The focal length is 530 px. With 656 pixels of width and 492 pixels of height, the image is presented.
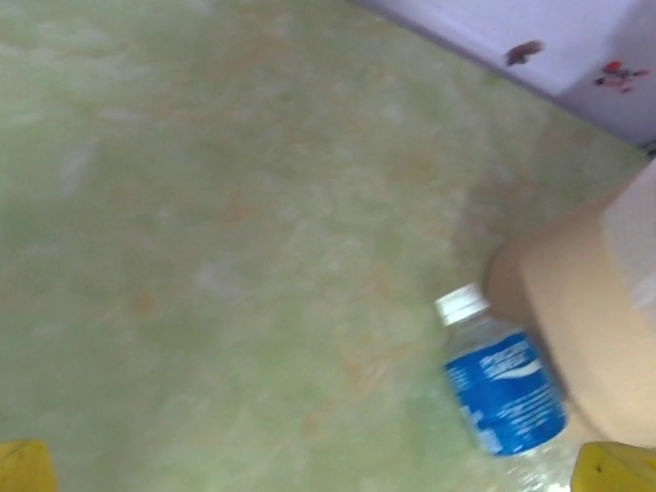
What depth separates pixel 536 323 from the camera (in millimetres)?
390

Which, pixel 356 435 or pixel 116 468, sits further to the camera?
pixel 356 435

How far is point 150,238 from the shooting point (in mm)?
302

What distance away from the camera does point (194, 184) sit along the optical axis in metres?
0.33

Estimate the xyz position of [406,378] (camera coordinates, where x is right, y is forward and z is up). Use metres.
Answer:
(0.054, 0.365, -0.093)

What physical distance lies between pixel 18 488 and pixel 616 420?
1.276ft

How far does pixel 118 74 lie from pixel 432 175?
0.27 meters

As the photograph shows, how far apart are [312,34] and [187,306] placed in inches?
10.82

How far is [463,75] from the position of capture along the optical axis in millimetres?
565

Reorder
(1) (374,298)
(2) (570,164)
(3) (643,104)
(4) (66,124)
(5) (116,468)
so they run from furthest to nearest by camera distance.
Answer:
1. (3) (643,104)
2. (2) (570,164)
3. (1) (374,298)
4. (4) (66,124)
5. (5) (116,468)

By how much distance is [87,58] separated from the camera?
0.33 meters

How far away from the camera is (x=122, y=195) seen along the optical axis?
30.3 centimetres

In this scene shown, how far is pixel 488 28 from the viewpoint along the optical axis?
0.57 meters

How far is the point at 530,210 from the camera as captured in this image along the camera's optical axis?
0.54m

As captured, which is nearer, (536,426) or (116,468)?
(116,468)

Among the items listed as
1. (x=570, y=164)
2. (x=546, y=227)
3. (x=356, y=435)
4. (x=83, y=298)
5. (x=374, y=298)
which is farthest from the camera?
(x=570, y=164)

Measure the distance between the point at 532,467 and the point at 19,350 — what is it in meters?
0.36

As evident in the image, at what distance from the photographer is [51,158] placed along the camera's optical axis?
0.945ft

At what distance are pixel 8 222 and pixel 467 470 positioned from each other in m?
0.33

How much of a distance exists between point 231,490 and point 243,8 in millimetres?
352

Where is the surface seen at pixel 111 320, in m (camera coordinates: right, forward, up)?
(-0.115, 0.272, -0.040)

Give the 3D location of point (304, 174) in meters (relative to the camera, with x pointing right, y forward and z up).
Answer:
(-0.017, 0.388, 0.052)

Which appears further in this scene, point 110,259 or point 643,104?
point 643,104
